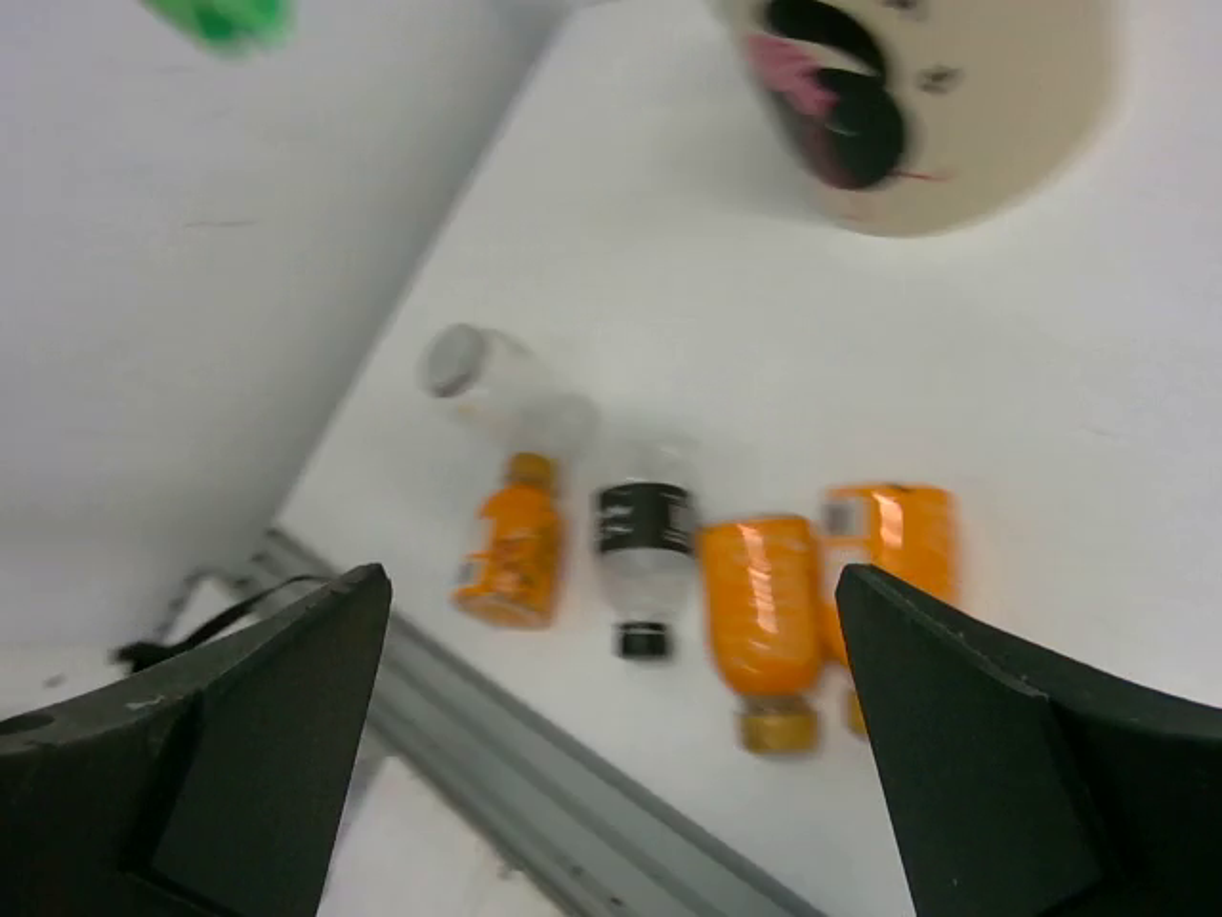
so where's the binned orange bottle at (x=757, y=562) relative to the camera? x, y, z please, in inches, axes x right, y up, z backward.
(2.7, -2.0, -15.0)
Can you work out the 3D position of the dark label relative to the camera? Please use x right, y up, z backward and give the numbers in inches.
(0.4, -1.2, -17.9)
